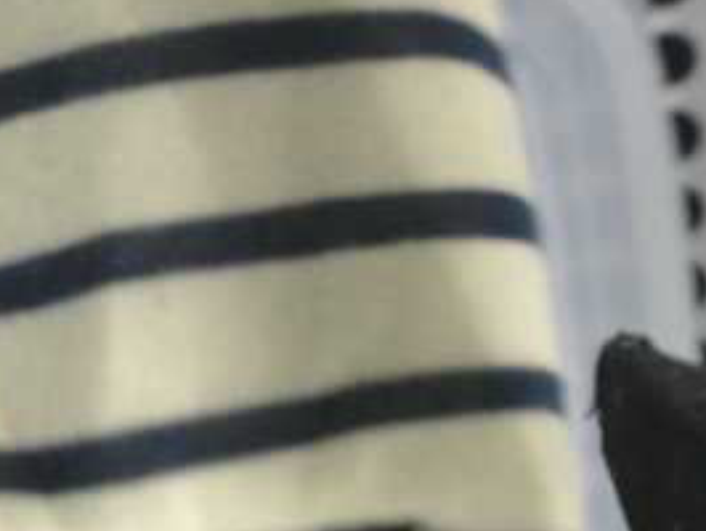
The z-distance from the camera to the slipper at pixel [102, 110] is 0.23 m.
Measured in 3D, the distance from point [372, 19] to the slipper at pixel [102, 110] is 0.04 m.
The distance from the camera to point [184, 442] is 0.23 m.
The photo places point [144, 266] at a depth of 0.23 m.
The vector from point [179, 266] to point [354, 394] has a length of 0.03 m.
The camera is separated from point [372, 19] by 0.23 m.
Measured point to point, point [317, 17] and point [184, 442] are 0.06 m apart.
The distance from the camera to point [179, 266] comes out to 0.23 m.
